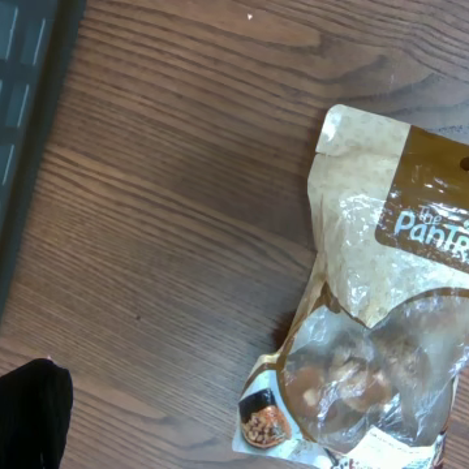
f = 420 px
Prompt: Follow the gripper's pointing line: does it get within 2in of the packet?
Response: no

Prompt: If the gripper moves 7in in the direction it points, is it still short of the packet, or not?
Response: no

